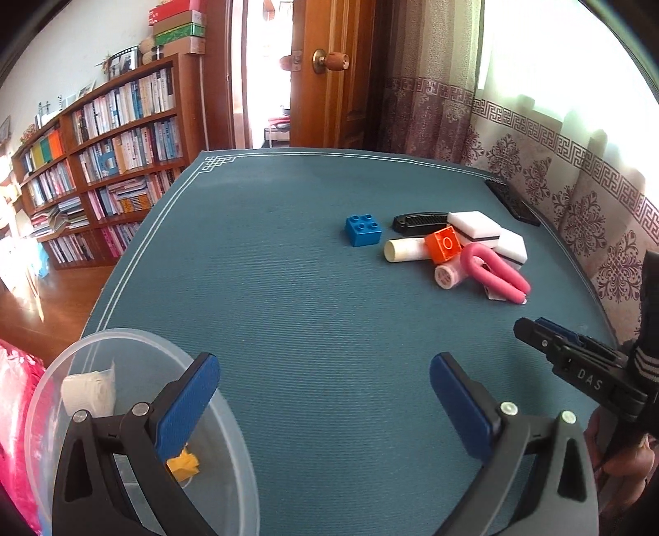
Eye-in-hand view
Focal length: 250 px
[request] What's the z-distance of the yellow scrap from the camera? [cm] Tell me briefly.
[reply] 10.3 centimetres, roughly.
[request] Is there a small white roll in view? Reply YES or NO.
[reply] YES
